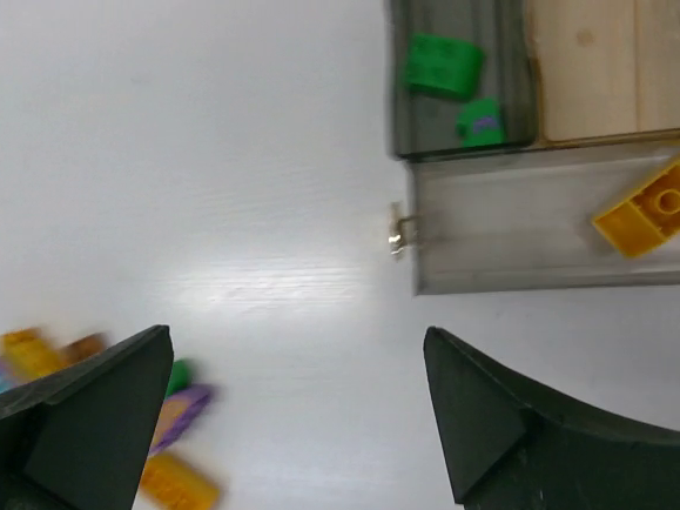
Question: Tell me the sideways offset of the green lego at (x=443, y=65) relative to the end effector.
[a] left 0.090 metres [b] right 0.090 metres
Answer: [b]

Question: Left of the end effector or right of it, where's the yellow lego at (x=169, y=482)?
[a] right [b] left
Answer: [b]

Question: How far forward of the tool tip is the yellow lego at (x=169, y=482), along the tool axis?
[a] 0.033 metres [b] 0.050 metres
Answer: [a]

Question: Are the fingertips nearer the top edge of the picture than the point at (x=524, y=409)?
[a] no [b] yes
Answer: [b]

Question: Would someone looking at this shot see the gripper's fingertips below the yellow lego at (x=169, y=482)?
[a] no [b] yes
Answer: [a]

